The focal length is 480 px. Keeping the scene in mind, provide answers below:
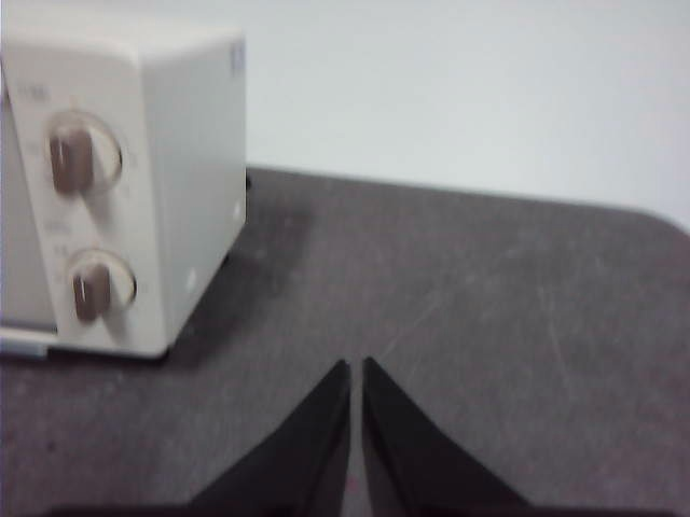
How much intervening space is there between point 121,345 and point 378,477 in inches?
9.60

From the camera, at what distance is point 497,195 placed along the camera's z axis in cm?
73.2

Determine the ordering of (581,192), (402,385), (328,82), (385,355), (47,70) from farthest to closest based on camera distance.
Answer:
(581,192) > (328,82) > (385,355) > (402,385) > (47,70)

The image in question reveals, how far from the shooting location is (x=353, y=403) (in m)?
0.316

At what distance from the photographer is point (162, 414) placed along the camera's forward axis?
29.1 centimetres

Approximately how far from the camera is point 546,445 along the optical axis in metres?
0.304

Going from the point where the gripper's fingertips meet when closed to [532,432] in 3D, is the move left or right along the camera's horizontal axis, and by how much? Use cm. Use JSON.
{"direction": "right", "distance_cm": 11.3}

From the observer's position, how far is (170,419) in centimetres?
28.9

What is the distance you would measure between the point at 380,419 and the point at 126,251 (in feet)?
0.706

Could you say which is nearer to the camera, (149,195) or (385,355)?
(149,195)

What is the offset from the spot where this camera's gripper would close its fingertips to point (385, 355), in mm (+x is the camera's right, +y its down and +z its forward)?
(23, 45, 242)

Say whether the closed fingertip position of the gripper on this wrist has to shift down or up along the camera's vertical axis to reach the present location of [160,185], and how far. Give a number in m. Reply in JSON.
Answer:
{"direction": "up", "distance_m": 0.066}

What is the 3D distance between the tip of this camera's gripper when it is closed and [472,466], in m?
0.052

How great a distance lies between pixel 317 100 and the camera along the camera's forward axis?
686 mm

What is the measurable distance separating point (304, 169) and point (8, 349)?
497 millimetres

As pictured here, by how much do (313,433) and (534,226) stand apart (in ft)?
1.988

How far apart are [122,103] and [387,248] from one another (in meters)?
0.341

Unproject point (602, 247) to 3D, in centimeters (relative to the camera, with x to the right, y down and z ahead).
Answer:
(30.3, -1.2, 59.6)

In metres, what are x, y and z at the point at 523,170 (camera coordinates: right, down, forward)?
(0.248, -0.126, 0.713)

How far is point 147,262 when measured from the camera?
264mm

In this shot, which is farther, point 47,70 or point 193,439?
point 193,439

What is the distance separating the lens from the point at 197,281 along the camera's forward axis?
1.101ft

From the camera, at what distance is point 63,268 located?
0.266 m

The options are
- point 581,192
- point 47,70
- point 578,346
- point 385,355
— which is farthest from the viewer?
point 581,192

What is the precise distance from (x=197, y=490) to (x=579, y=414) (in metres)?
0.248

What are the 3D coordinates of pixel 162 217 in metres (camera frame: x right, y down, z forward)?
(-0.101, -0.021, 0.258)

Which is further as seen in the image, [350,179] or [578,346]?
[350,179]
